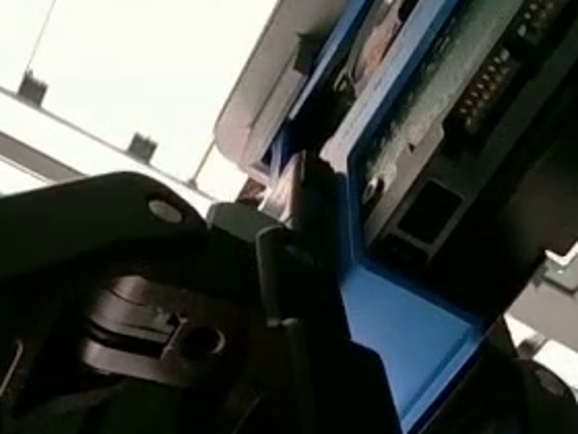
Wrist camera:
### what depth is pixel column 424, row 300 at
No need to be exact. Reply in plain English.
Maybe 12 cm.

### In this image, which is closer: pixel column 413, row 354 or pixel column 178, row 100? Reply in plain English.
Pixel column 413, row 354 is the nearer one.

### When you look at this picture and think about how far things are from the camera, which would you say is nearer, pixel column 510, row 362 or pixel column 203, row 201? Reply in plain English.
That would be pixel column 510, row 362.

